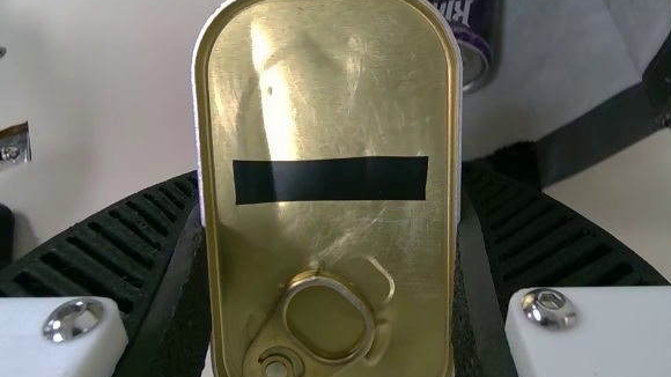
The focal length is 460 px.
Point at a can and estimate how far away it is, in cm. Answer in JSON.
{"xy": [330, 193], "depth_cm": 9.3}
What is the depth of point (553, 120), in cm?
27.5
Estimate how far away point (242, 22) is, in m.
0.088
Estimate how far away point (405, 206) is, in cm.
9.4
